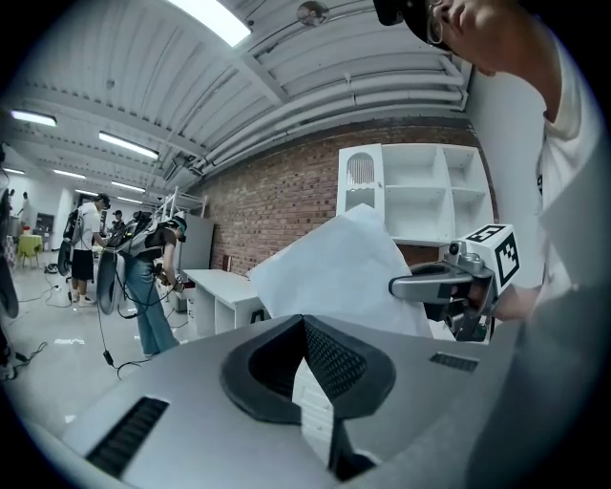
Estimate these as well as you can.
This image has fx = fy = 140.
**At what distance from the camera does pixel 292,239 appear?**
147.4 cm

**Depth of the sheet @ 333,278 from the viewer?**
17.9 cm

**I want the one farther from the camera, pixel 389,293 or pixel 322,114.**
pixel 322,114

**Compare the depth of pixel 327,150 and pixel 403,161; which is closer to the camera?**
pixel 403,161

**Quick one: pixel 423,285 or pixel 205,236, which is farther out from the camera?**
pixel 205,236

**How much is the distance from the sheet @ 333,278 to pixel 389,293?**
8.0 cm

